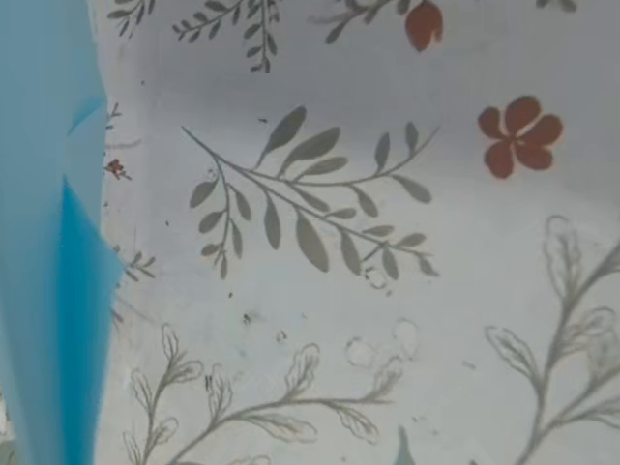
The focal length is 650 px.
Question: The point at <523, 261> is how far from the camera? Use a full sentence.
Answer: The point at <523, 261> is at a depth of 17.4 cm.

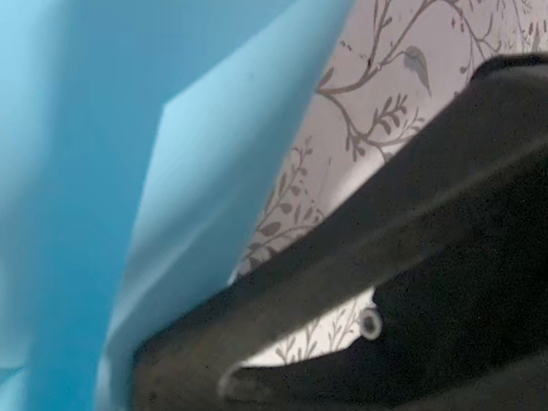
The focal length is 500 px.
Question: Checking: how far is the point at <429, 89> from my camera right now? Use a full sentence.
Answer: The distance between the lens and the point at <429, 89> is 23.2 cm.

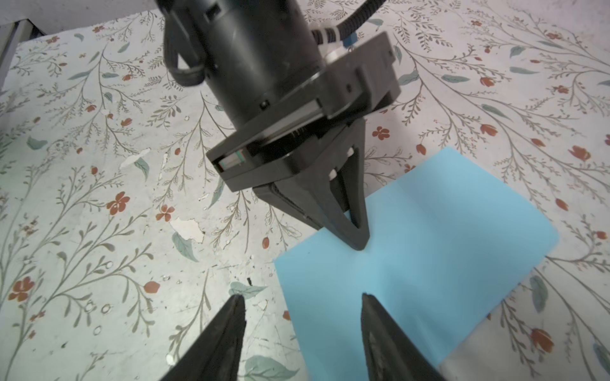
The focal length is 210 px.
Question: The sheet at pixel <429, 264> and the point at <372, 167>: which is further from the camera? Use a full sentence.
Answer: Comparing the point at <372, 167> and the sheet at pixel <429, 264>, the more distant object is the point at <372, 167>.

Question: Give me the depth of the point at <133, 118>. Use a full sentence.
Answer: The range from the camera to the point at <133, 118> is 23.5 cm.

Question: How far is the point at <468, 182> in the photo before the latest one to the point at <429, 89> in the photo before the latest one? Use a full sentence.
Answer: The distance separating the point at <468, 182> in the photo before the latest one and the point at <429, 89> in the photo before the latest one is roughly 15.4 cm.

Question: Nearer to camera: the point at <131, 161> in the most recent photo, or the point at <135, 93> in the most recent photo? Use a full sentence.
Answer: From the camera's viewpoint, the closer of the point at <131, 161> in the most recent photo and the point at <135, 93> in the most recent photo is the point at <131, 161> in the most recent photo.

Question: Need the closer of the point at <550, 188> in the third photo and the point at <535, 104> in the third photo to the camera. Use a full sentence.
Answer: Comparing how far the point at <550, 188> in the third photo and the point at <535, 104> in the third photo are from the camera, the nearer is the point at <550, 188> in the third photo.

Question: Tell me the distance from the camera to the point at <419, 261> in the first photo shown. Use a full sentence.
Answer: Measured from the camera, the point at <419, 261> in the first photo shown is 17.7 cm away.

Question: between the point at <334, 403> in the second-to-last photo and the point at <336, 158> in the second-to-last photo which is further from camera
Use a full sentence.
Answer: Of the point at <334, 403> in the second-to-last photo and the point at <336, 158> in the second-to-last photo, the more distant from the viewpoint is the point at <336, 158> in the second-to-last photo.

